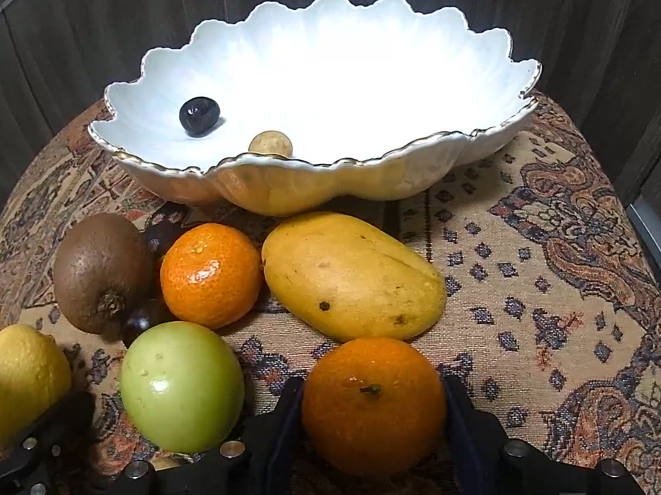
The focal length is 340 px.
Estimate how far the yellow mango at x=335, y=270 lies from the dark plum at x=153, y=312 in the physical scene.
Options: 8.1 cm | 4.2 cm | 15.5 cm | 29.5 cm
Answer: 8.1 cm
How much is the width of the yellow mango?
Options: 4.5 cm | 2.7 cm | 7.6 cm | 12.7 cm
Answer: 4.5 cm
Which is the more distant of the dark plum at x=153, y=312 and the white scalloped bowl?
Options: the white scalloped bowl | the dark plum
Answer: the white scalloped bowl
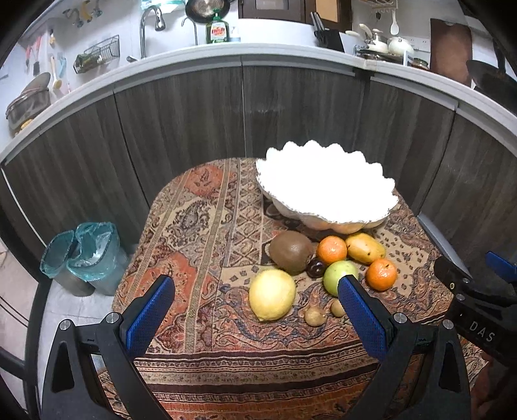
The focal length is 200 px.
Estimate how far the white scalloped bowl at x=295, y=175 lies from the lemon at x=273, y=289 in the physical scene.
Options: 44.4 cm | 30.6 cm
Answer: 30.6 cm
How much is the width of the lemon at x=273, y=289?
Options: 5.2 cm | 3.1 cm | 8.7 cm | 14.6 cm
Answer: 5.2 cm
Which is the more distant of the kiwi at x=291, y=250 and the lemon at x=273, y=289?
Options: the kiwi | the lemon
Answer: the kiwi
